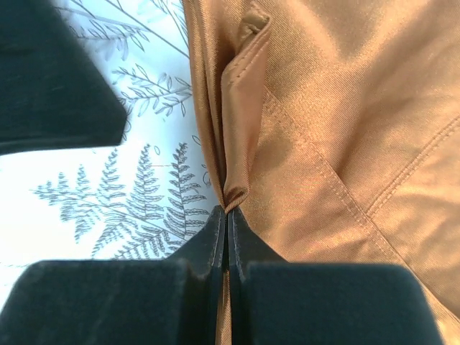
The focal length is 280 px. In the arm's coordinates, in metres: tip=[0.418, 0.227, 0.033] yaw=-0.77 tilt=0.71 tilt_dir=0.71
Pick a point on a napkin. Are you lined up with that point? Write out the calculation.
Napkin: at (345, 144)
Where the gripper would land if lowered straight down: (226, 204)
Error right in the image ≈ 0.068 m
Error up in the image ≈ 0.034 m
Image right, in the arm's axes = (cos(yaw), sin(yaw)) = (cos(-0.77), sin(-0.77)) = (0.718, -0.696)
Image up, in the arm's axes = (-sin(yaw), cos(yaw)) = (0.696, 0.718)
Move = error right × image right + error up × image up = 0.068 × (0.718, -0.696) + 0.034 × (0.696, 0.718) = (0.072, -0.023) m
Goal = tip + move = (0.418, 0.227) + (0.072, -0.023) = (0.490, 0.204) m
Length of the move = √(0.072² + (-0.023)²) = 0.076 m
Lined up (within 0.02 m)? 0.076 ≥ 0.02, so no
